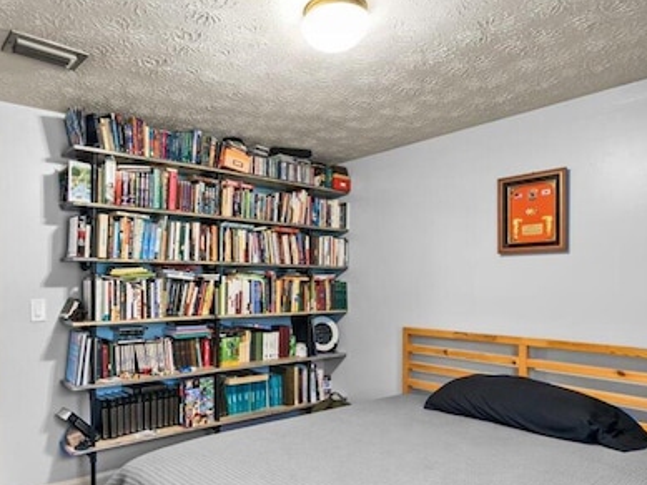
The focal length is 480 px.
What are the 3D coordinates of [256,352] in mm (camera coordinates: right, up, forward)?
(-486, -794, 3338)

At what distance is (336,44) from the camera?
1.78 m

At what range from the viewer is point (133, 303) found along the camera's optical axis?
2701 mm

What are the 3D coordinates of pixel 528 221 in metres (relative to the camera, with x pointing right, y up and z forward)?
(1.16, 0.11, 3.01)

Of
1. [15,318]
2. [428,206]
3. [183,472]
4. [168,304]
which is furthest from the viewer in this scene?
[428,206]

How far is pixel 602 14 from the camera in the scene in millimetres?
1988

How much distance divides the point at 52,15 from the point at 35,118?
1.10m

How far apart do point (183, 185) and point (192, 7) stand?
54.6 inches

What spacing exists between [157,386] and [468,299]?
208cm

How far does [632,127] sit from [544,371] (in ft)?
4.43

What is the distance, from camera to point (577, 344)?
107 inches

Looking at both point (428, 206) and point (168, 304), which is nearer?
point (168, 304)

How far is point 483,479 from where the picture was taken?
1806 mm

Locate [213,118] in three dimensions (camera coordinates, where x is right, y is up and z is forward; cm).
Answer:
(-68, 75, 289)

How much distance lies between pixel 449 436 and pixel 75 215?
2.36 metres

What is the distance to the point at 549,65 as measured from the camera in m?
2.42

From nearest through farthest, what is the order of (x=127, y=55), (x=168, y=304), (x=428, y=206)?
(x=127, y=55) → (x=168, y=304) → (x=428, y=206)

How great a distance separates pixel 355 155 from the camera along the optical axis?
3832 millimetres

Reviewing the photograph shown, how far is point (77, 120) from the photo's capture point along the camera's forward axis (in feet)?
8.43

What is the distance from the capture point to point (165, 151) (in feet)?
9.55

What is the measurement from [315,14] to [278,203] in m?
1.91

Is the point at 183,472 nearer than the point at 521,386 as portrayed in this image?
Yes
